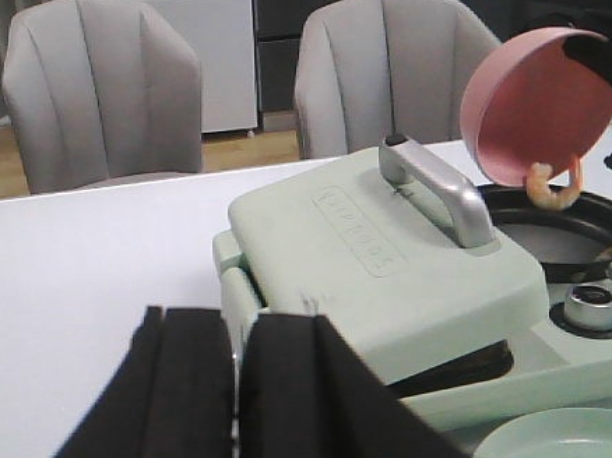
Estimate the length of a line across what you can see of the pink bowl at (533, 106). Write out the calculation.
True size ≈ 11.7 cm
Opposite edges: (518, 35), (558, 172)
Size in pixels = √((558 − 518)² + (172 − 35)²) = 143 px
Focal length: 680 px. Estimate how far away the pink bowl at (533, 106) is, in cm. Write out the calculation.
Depth = focal length × true size ÷ size in pixels = 680 × 11.7 ÷ 143 = 55.6 cm
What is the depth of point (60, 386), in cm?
54.7
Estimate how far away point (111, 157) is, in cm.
180.4
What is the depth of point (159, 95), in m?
1.750
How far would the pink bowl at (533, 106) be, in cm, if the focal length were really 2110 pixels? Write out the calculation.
Depth = focal length × true size ÷ size in pixels = 2110 × 11.7 ÷ 143 = 172.6 cm
